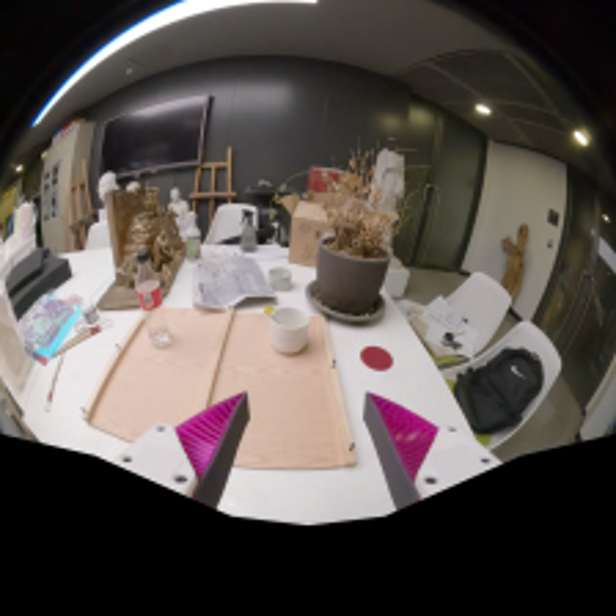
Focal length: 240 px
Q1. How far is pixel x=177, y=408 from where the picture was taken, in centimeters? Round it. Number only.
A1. 40

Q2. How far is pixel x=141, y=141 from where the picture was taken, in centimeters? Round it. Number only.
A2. 160

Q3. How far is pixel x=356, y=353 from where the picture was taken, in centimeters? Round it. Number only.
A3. 61

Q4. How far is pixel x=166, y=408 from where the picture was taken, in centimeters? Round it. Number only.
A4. 39

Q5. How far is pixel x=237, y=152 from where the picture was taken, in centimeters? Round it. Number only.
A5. 207

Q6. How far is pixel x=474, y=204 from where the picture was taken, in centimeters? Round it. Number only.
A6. 297

